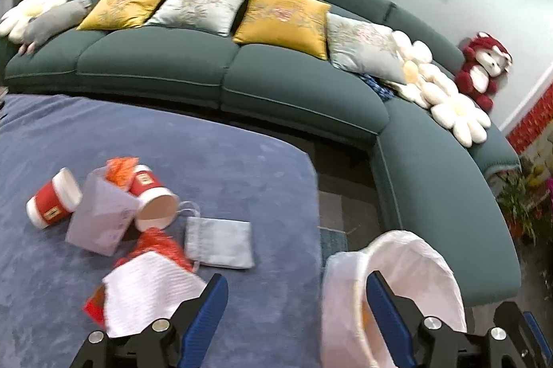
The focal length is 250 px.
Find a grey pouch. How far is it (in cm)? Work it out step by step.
Pixel: (221, 242)
Edge pixels: (184, 233), (251, 239)
Size in the image = √((251 - 184)² + (239 - 233)²) = 67 px
True size ≈ 9.8 cm
Distance from the camera = focal length × true size / size in the image = 250 × 9.8 / 67 = 36.6 cm
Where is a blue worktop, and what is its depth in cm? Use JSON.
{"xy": [215, 174], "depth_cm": 41.2}
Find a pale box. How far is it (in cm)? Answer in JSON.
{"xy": [99, 216], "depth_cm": 22.7}
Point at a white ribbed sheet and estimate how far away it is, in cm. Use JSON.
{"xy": [143, 294], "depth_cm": 20.1}
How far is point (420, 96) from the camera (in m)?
1.208
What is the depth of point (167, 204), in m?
0.303
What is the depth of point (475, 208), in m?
0.802
